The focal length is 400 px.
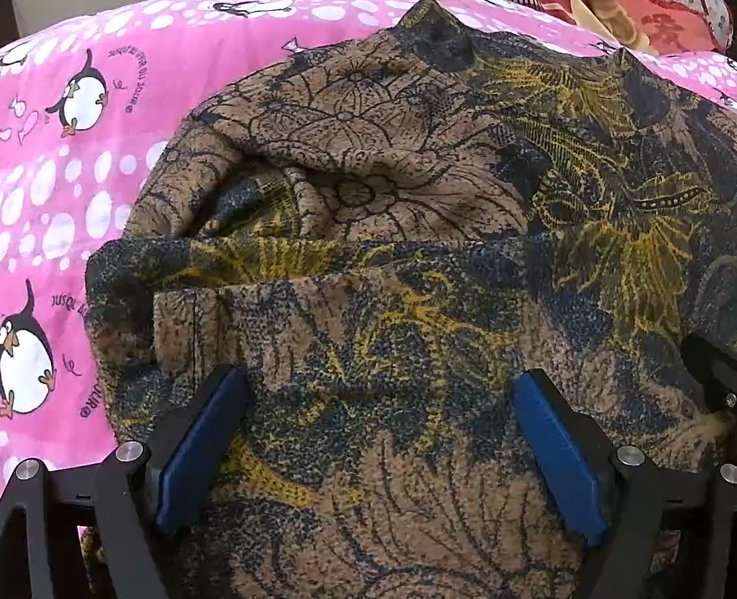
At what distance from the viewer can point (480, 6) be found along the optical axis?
0.831 feet

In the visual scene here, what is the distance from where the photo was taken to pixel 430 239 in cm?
13.9

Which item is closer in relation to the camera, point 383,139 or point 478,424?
point 478,424

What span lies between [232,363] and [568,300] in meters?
0.113

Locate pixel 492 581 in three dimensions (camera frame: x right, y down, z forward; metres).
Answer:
(0.032, 0.076, 0.083)

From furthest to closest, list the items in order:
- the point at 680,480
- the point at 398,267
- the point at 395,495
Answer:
the point at 398,267 > the point at 395,495 > the point at 680,480

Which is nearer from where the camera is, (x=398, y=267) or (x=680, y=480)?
(x=680, y=480)

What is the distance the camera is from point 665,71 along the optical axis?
28.0cm

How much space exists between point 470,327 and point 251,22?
18.7 cm

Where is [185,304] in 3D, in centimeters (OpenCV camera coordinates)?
(-5.8, 0.2, 11.7)

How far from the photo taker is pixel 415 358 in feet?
0.388

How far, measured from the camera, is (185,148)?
14.4 cm

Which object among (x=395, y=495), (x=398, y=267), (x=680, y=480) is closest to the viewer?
(x=680, y=480)

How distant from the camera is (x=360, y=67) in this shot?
0.158 metres

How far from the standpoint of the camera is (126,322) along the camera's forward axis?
4.49 inches

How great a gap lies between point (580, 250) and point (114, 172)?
0.657 feet

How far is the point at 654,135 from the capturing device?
0.153 m

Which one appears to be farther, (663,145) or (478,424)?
(663,145)

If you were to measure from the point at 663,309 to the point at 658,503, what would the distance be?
0.099 meters

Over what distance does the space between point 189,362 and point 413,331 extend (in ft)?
0.231

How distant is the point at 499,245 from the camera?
13.1cm

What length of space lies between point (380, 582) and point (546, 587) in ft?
0.153

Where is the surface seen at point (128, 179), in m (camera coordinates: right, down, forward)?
(-0.109, -0.052, 0.151)
